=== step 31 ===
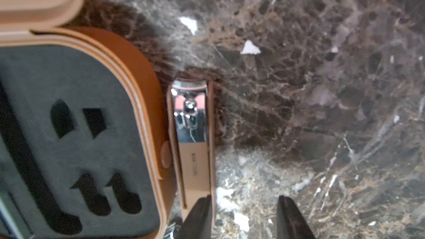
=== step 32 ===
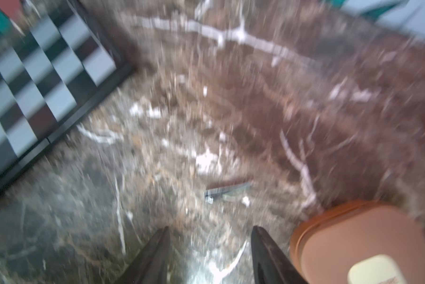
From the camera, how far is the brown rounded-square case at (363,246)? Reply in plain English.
The brown rounded-square case at (363,246) is at a depth of 5.5 inches.

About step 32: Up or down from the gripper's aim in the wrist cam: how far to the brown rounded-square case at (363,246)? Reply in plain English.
According to the wrist camera, the brown rounded-square case at (363,246) sits relative to the claw's center line at 1.9 inches down.

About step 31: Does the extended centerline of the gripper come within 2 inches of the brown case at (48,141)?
No.

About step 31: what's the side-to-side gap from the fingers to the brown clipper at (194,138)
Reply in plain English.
Seen from the wrist camera, the brown clipper at (194,138) is offset from the fingertips by 0.9 inches left.

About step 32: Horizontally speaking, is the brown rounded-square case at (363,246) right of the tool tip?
Yes.

